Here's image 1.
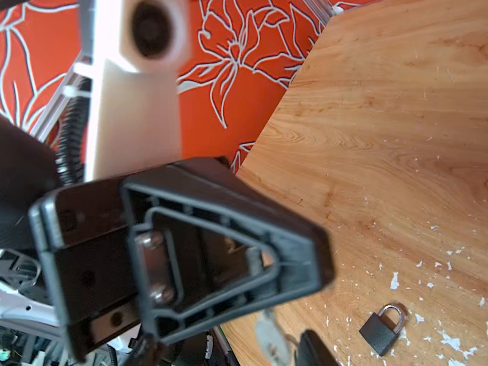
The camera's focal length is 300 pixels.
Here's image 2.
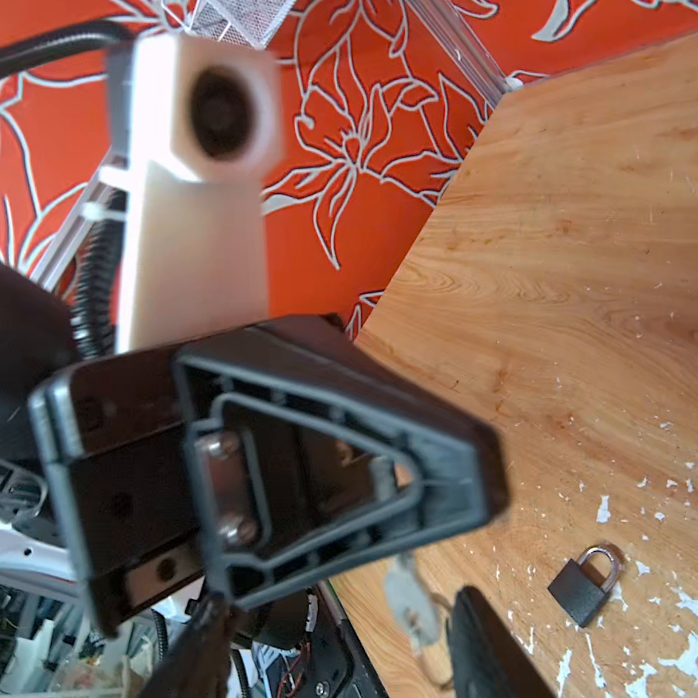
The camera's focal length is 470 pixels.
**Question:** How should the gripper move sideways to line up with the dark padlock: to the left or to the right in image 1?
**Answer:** right

